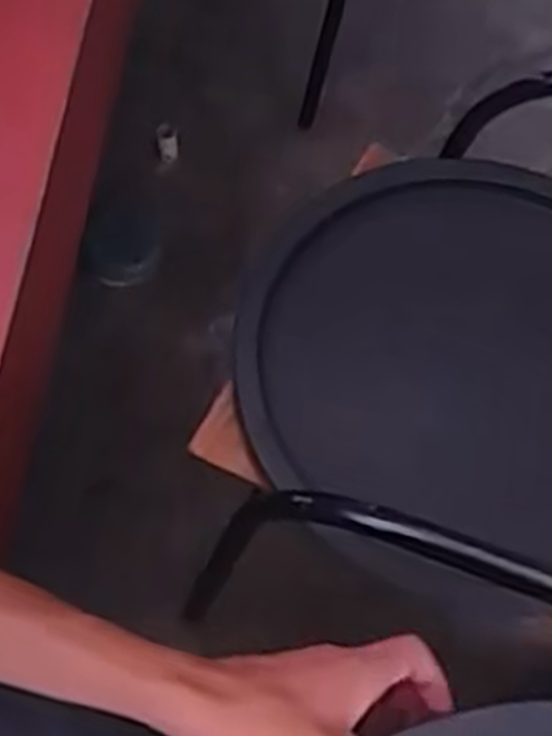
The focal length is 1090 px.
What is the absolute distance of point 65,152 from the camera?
151.1cm

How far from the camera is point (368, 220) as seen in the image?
1.08 meters

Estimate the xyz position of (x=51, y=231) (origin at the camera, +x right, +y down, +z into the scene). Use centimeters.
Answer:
(-31.5, -19.2, 151.8)

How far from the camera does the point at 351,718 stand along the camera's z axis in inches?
22.17

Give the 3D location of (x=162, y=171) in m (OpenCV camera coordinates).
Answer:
(-0.186, -0.322, 1.760)

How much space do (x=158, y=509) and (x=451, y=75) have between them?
999mm

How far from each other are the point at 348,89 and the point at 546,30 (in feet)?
1.52

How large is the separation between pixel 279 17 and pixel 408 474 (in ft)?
3.74

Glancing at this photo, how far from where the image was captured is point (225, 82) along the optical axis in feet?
6.06

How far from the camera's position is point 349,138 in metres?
1.72

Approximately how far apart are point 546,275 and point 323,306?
0.22 m

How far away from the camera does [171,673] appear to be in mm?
541

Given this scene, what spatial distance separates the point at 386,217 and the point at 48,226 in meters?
0.61

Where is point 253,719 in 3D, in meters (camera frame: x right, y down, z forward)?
(-0.011, 0.165, 0.545)

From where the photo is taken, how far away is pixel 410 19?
1977 millimetres

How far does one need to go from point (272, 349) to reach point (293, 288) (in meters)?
0.07

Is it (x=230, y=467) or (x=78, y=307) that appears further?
(x=78, y=307)

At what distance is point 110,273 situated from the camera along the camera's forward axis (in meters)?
1.60

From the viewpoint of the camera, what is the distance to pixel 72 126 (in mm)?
1488

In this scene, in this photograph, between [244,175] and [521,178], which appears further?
[244,175]

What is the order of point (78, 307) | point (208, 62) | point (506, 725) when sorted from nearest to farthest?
1. point (506, 725)
2. point (78, 307)
3. point (208, 62)

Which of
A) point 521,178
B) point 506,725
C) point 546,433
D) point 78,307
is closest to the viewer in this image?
point 506,725

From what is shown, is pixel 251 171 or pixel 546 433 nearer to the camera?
pixel 546 433
